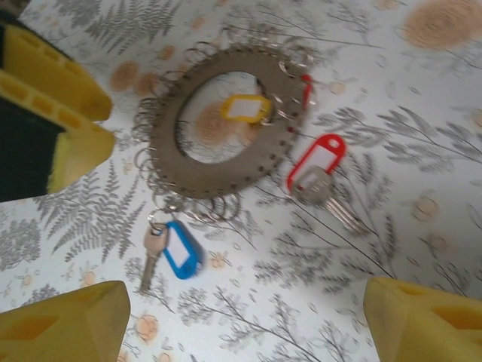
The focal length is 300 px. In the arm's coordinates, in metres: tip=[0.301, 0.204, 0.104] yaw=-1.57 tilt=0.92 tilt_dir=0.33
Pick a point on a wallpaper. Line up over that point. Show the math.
Wallpaper: pixel (275, 296)
Going straight down, the gripper lands at: (307, 299)
Offset right in the image: about -0.020 m
Offset up in the image: about 0.002 m
Image right, in the arm's axes = (cos(yaw), sin(yaw)) = (cos(-1.57), sin(-1.57)) = (0.001, -1.000)
Image up, in the arm's axes = (-sin(yaw), cos(yaw)) = (1.000, 0.001)
Move = offset right * image right + offset up * image up = -0.020 * (0.001, -1.000) + 0.002 * (1.000, 0.001) = (0.002, 0.020) m
Target = tip + move = (0.301, 0.204) + (0.002, 0.020) = (0.303, 0.224) m
Length of the move = sqrt(0.002^2 + 0.020^2) = 0.02010 m
Lined up before moving (within 0.02 m)? 0.02010 >= 0.02, so no
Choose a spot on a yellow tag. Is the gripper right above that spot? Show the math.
Yellow tag: pixel (248, 108)
Going straight down, the gripper lands at: (307, 299)
Offset right in the image: about -0.028 m
Offset up in the image: about 0.135 m
Image right, in the arm's axes = (cos(yaw), sin(yaw)) = (cos(-1.57), sin(-1.57)) = (0.001, -1.000)
Image up, in the arm's axes = (-sin(yaw), cos(yaw)) = (1.000, 0.001)
Move = offset right * image right + offset up * image up = -0.028 * (0.001, -1.000) + 0.135 * (1.000, 0.001) = (0.135, 0.028) m
Target = tip + move = (0.301, 0.204) + (0.135, 0.028) = (0.436, 0.232) m
Length of the move = sqrt(0.135^2 + 0.028^2) = 0.138 m
Lined up (within 0.02 m)? 0.138 >= 0.02, so no
